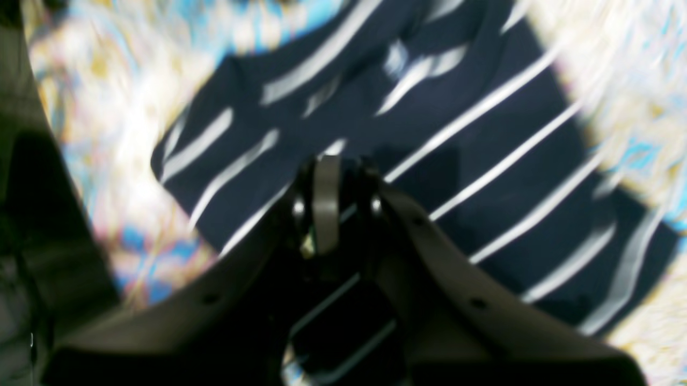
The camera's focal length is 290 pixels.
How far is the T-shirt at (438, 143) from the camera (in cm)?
18.4
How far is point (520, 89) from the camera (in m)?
0.18
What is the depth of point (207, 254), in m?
0.18
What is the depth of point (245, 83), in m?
0.18
